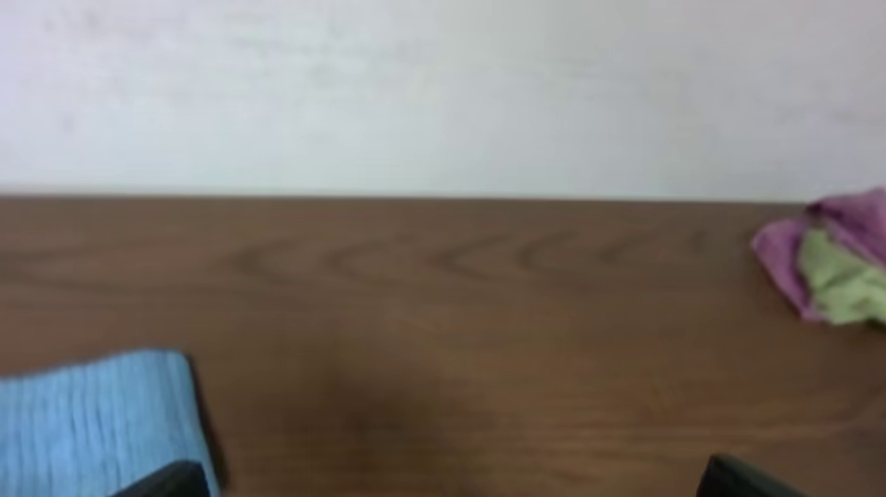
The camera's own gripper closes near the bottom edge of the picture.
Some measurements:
[request] Tell me whether the cloth at pixel (49, 438) is left or right of the end effector.
[reply] left
[request] The cloth at pixel (49, 438) — how far ahead of the fingertips along the approach axis? I need it in centimeters.
[reply] 18.5 centimetres
